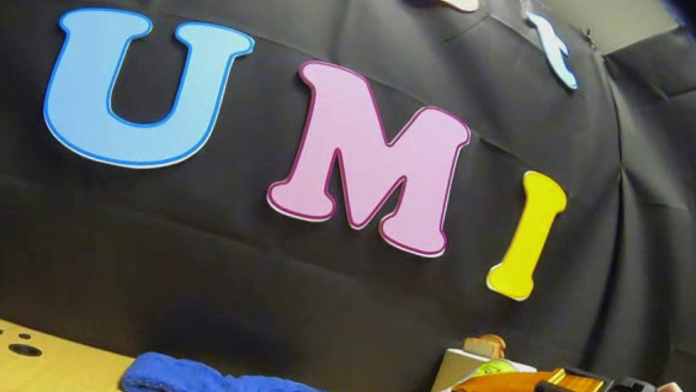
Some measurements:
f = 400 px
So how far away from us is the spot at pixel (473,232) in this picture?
84.9 cm.

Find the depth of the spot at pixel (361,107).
76.7 cm.

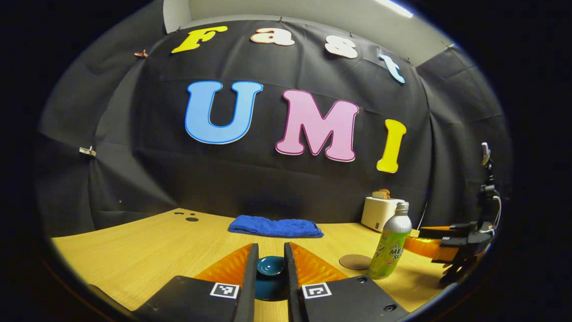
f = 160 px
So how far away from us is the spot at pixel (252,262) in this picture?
9.0 cm.

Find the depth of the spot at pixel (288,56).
70.6 cm.

